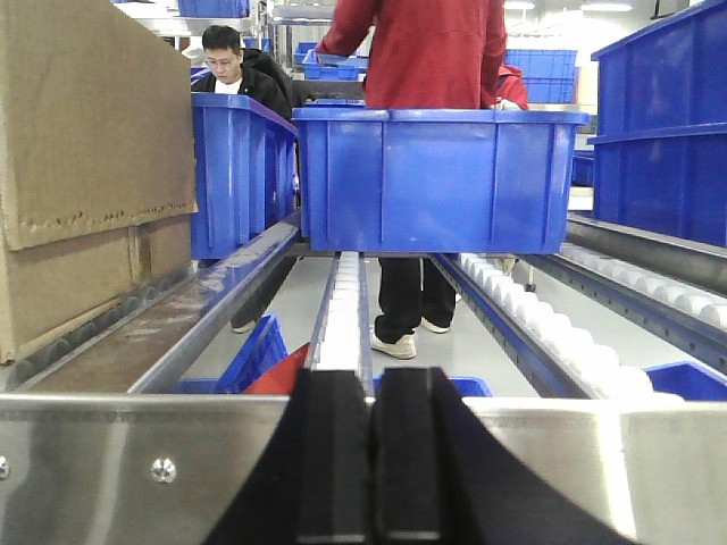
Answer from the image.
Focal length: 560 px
- how far is it the blue bin at x=437, y=175 to the white rollers at x=545, y=324
Tell me briefly.
- Roughly 12.9 inches.
- From this vantage point, how far off is pixel x=642, y=304? Tell me briefly.
- Approximately 21.1 inches.
- I'd like the distance from the camera to pixel x=537, y=234. Tell me briefly.
- About 27.4 inches.
- In this picture, how far from the camera is the white rollers at x=545, y=324? Tell me briefly.
- Around 15.1 inches.
- What's the straight distance from pixel x=351, y=470 over to pixel x=537, y=234? Tell me briefly.
- Around 25.8 inches, point to point.
- Is the distance from the camera to the blue bin at x=437, y=175 greater than the distance to pixel x=651, y=210? Write 1 for yes and 0 for no.
- 0
- How far do you reckon pixel x=642, y=304 is from pixel x=708, y=148? Tell me briefly.
- The distance is about 11.7 inches.
- What is the depth value of pixel x=570, y=136? Tell me briefly.
- I'd say 26.9 inches.
